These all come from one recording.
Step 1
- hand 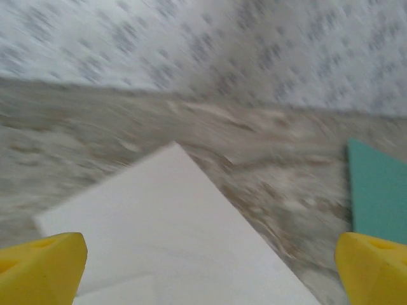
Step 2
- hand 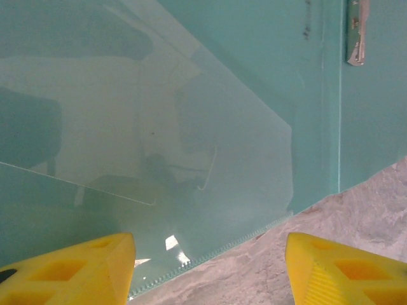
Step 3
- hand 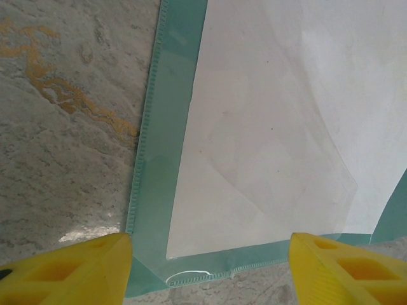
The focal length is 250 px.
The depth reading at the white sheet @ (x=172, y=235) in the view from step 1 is 31.4 cm.
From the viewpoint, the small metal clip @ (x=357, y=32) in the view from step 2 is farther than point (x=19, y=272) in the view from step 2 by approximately 12.5 cm.
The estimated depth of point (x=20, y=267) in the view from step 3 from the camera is 6.5 cm.
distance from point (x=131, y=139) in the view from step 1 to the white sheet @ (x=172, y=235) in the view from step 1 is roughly 16.1 cm
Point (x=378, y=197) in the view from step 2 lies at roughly 28.6 cm from the camera.
